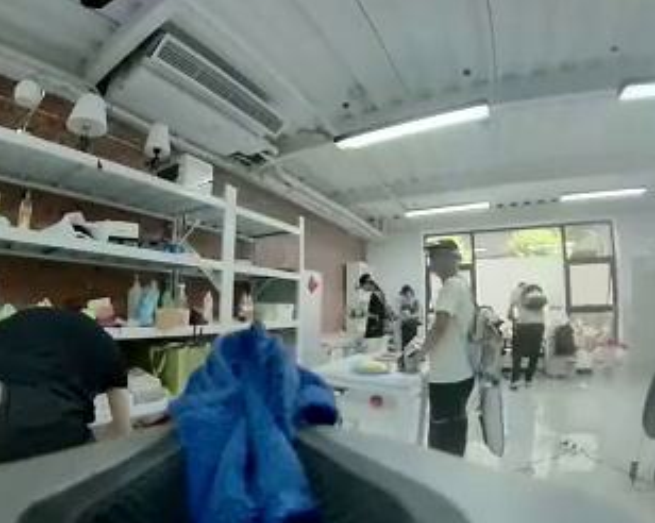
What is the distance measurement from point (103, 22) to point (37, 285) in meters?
1.754

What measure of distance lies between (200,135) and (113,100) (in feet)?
2.549

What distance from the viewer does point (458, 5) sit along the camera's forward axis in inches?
65.87

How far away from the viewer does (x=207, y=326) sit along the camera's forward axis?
1865mm

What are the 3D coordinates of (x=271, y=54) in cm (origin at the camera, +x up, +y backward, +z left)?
(150.0, -204.6, 34.1)

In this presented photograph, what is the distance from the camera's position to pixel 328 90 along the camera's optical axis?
8.308 feet

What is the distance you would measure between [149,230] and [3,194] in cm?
107.7

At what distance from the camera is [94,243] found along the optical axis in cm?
121.3

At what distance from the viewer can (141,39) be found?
1446 mm

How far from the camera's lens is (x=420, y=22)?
71.88 inches

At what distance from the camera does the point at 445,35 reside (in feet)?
6.343

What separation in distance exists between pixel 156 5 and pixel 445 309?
2262mm

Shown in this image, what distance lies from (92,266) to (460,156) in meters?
4.047

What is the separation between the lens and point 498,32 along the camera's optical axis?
1.863 meters

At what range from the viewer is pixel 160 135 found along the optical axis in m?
1.658

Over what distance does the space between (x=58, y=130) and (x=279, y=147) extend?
7.145ft

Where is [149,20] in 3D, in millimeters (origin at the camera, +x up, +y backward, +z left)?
(1367, -1328, 899)

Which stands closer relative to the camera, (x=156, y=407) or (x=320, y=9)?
(x=156, y=407)

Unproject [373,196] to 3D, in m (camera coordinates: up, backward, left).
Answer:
(0.990, -4.944, -0.716)

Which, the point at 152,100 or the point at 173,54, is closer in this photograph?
the point at 173,54
